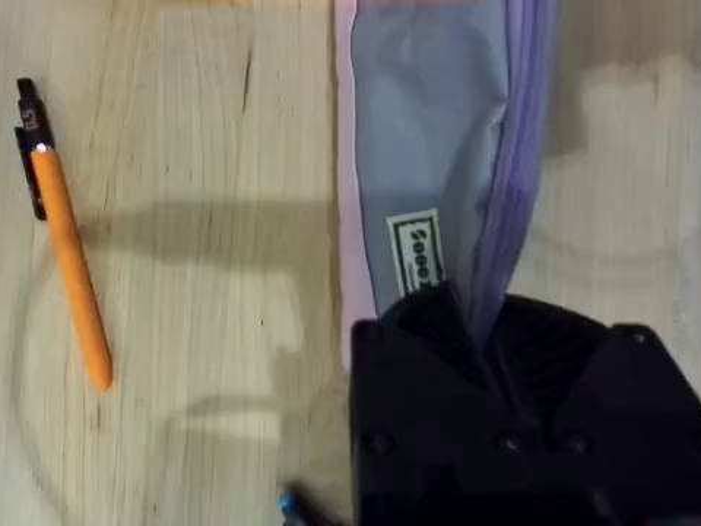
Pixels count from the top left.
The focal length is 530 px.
Input: Which one is deeper in the image, the fabric near (x=441, y=159) or the surface at (x=234, y=158)?
Output: surface at (x=234, y=158)
Input: Distance, the surface at (x=234, y=158) to the fabric near (x=441, y=159) (inches)?
Output: 4.4
Input: Given 20in, is the surface at (x=650, y=34) nearer the camera than that?
Output: Yep.
Input: I want to know how far the surface at (x=294, y=472) is from the camera. [inches]
Output: 10.0
Input: Give the 3D distance separating the surface at (x=298, y=145) and the surface at (x=213, y=493). [inches]
Output: 6.8
